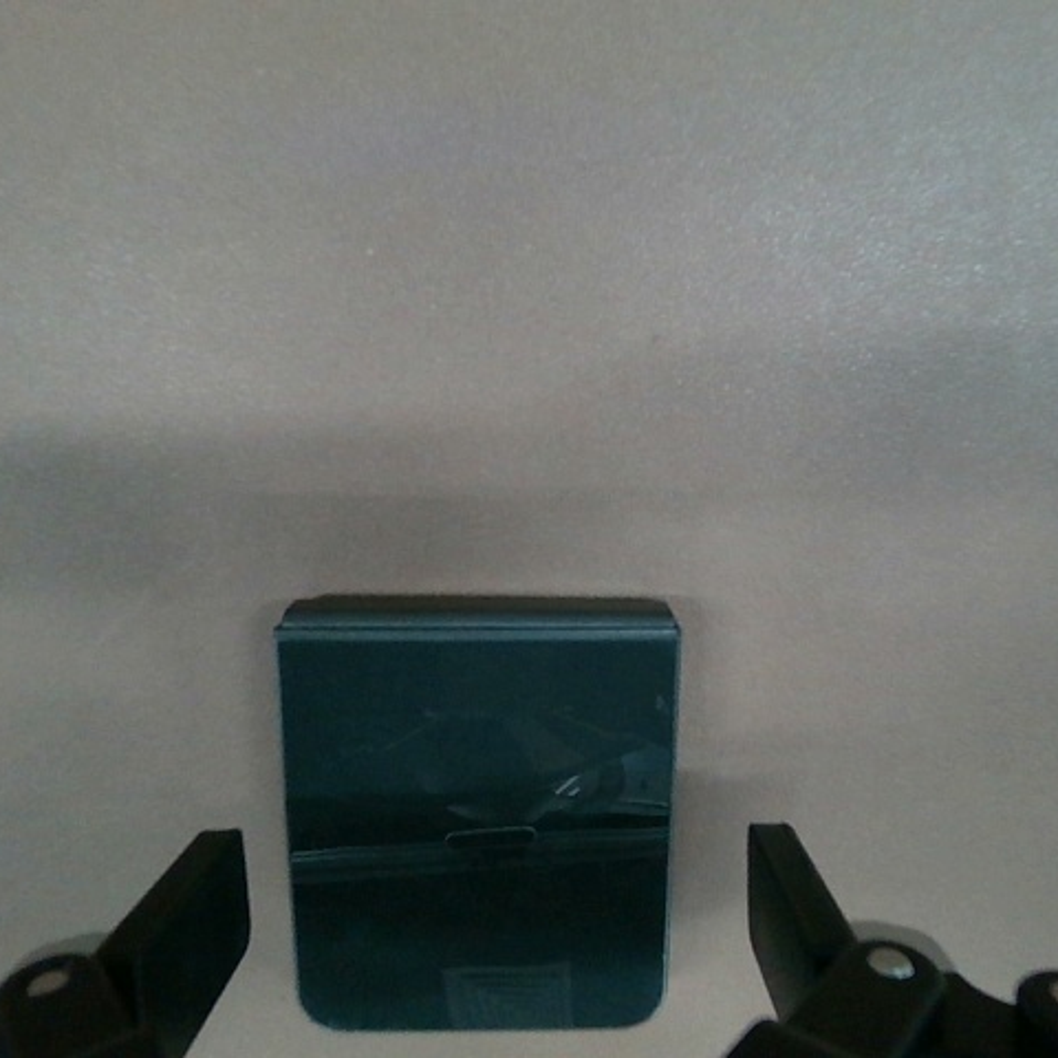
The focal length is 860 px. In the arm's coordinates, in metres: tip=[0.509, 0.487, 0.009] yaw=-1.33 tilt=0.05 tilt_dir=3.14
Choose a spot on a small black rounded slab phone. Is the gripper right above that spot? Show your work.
Small black rounded slab phone: pixel (479, 805)
Spot straight below the gripper: (498, 842)
Offset right in the image ~ -0.002 m
Offset up in the image ~ 0.011 m
Image right, in the arm's axes = (cos(yaw), sin(yaw)) = (cos(-1.33), sin(-1.33)) = (0.238, -0.971)
Image up, in the arm's axes = (-sin(yaw), cos(yaw)) = (0.971, 0.238)
Move = offset right * image right + offset up * image up = -0.002 * (0.238, -0.971) + 0.011 * (0.971, 0.238) = (0.010, 0.005) m
New position = tip + move = (0.509, 0.487) + (0.010, 0.005) = (0.519, 0.492) m
Distance to move = sqrt(0.010**2 + 0.005**2) = 0.011 m
Lined up (within 0.02 m)? 0.011 < 0.02, so yes
